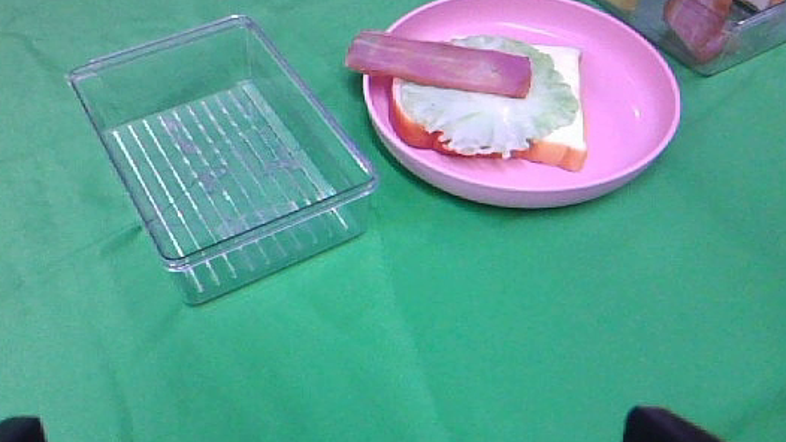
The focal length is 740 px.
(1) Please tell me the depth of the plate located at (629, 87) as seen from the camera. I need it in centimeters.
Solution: 52.6 cm
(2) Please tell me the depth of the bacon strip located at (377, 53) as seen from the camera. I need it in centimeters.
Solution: 51.4 cm
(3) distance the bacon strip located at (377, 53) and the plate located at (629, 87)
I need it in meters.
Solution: 0.181 m
